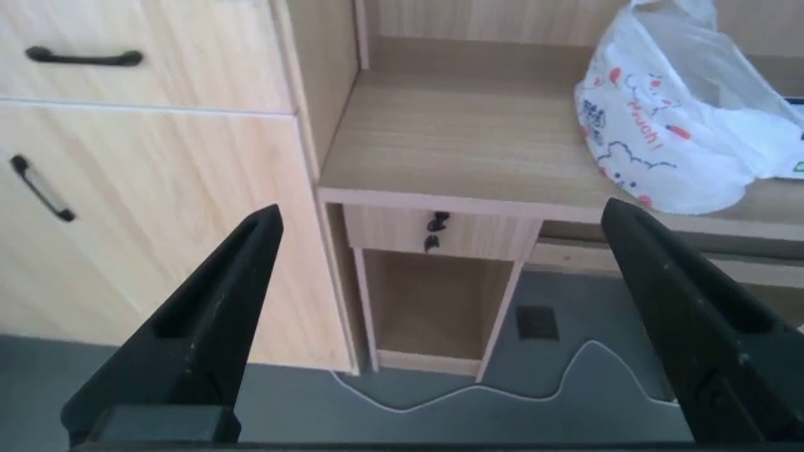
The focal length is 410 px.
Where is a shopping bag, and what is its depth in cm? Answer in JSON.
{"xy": [677, 119], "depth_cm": 44.7}
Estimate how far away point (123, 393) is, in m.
0.069
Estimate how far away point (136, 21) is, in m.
0.378
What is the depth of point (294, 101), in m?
0.434
